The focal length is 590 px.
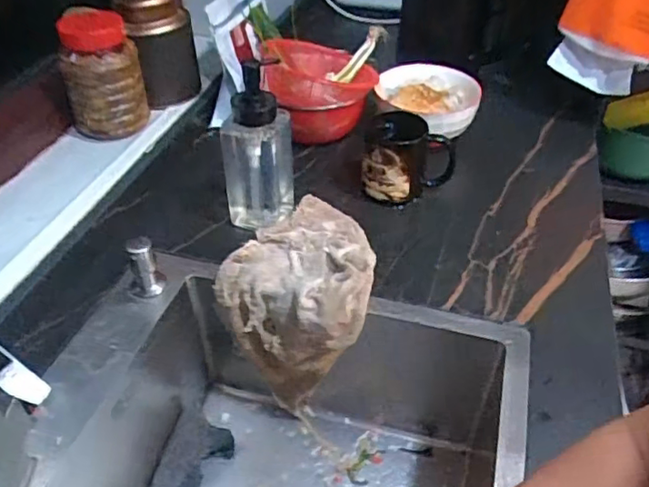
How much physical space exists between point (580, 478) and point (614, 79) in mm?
738

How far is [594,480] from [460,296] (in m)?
0.358

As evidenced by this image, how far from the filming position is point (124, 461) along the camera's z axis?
66.7cm

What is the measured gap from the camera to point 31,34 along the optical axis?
2.989ft

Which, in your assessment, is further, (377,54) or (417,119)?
(377,54)

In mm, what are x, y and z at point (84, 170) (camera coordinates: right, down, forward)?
(-312, -95, 769)

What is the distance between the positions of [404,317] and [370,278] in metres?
0.056

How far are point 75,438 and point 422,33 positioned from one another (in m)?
0.910

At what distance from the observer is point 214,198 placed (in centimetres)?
82.3

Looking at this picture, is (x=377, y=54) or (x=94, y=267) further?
(x=377, y=54)

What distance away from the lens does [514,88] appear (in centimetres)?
93.7

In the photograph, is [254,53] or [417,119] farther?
[254,53]

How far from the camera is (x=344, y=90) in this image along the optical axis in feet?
2.682

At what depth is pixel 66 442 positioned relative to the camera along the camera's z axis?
1.720 feet

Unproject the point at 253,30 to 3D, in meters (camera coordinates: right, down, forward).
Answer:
(-0.107, -0.319, 0.886)

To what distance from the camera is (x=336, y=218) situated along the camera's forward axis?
0.732 meters

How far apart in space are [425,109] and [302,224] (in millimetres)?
268

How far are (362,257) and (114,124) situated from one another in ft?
1.298

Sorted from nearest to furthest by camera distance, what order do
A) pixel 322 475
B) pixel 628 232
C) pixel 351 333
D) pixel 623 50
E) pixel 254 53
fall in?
pixel 351 333 < pixel 322 475 < pixel 623 50 < pixel 254 53 < pixel 628 232

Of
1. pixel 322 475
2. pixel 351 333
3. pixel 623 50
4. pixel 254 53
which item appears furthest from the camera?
pixel 254 53

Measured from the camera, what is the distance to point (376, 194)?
30.49 inches

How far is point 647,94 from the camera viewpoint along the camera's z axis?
978 mm

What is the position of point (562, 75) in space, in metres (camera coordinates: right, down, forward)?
(0.364, -0.257, 0.907)
